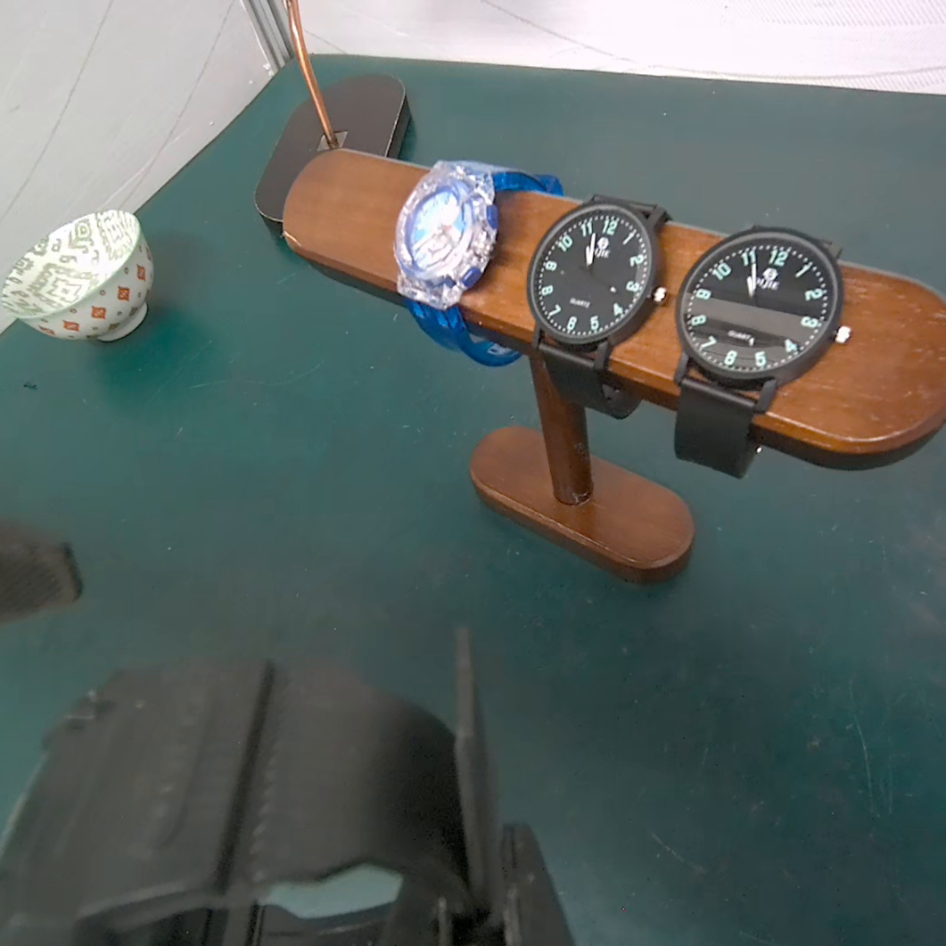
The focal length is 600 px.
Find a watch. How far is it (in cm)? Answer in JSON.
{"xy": [598, 254], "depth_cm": 17.7}
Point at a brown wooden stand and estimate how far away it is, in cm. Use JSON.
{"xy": [871, 403], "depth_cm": 14.9}
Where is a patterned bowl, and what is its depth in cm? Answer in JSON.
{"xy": [57, 283], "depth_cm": 50.7}
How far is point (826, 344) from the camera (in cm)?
15.2
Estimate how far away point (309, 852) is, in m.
0.070
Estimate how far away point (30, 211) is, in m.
0.575
